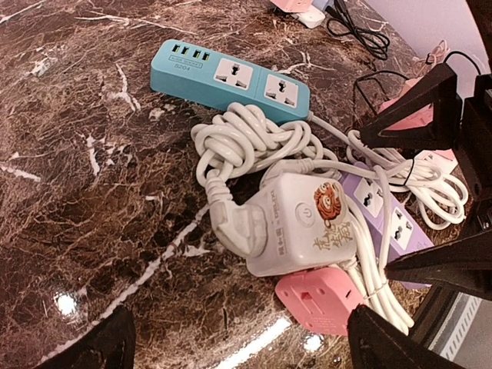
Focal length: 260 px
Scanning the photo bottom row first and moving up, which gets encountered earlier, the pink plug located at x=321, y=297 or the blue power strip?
the pink plug
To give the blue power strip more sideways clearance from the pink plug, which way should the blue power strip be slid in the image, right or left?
left
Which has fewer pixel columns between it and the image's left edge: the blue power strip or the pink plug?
the blue power strip
